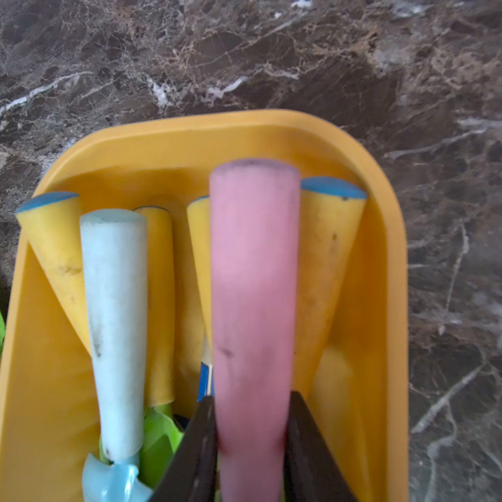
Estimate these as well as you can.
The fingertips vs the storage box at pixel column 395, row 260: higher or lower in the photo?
The fingertips are lower in the photo.

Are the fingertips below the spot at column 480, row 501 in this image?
No.

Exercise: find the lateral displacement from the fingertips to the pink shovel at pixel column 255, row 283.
The off-center distance of the pink shovel at pixel column 255, row 283 from the gripper centerline is 0.2 cm right.

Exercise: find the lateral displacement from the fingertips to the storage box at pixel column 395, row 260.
The off-center distance of the storage box at pixel column 395, row 260 from the gripper centerline is 4.6 cm right.

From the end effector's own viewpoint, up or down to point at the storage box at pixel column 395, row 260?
To line up on the storage box at pixel column 395, row 260, the camera view shows the gripper should go up.

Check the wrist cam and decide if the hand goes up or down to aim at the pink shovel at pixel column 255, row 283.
Judging by the wrist camera, the tool tip reaches alignment with the pink shovel at pixel column 255, row 283 by moving up.

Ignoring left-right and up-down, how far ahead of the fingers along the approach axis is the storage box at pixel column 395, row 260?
Looking down the gripper's axis, the fingertips are behind the storage box at pixel column 395, row 260 by 1.5 cm.

